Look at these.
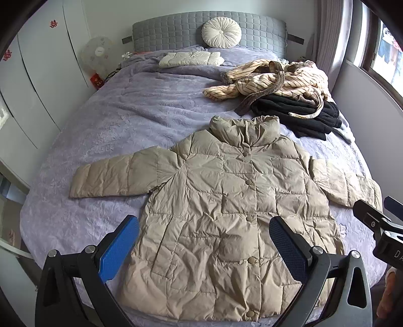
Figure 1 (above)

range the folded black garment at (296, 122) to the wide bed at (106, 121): 93cm
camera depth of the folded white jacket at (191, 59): 92cm
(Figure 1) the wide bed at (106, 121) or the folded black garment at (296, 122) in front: the folded black garment
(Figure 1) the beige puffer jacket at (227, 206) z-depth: 37cm
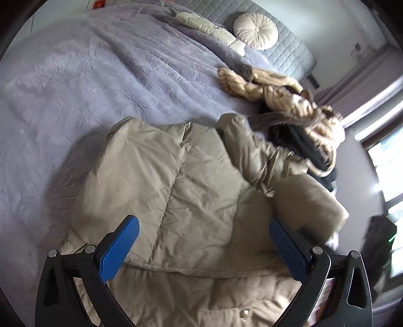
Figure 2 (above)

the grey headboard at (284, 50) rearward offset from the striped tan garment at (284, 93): 54cm
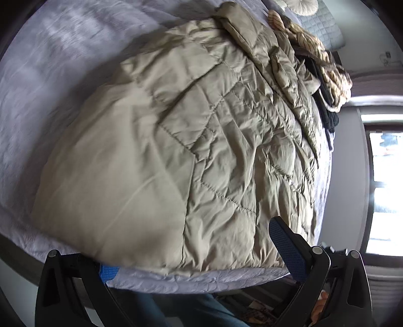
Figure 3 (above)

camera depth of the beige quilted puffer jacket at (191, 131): 14cm
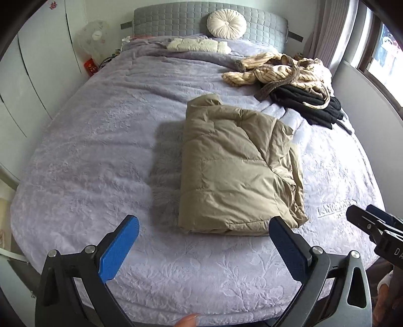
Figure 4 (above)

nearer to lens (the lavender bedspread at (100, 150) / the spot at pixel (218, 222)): the spot at pixel (218, 222)
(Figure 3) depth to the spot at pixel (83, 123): 7cm
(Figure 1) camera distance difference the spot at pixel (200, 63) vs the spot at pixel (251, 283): 66cm
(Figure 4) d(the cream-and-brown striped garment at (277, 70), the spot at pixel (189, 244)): 75cm
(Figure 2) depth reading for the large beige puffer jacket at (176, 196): 18cm
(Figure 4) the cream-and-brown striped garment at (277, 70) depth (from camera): 54cm
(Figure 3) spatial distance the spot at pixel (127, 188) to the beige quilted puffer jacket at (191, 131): 8cm
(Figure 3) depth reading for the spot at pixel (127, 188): 9cm
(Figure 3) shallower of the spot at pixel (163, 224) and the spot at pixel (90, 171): the spot at pixel (90, 171)
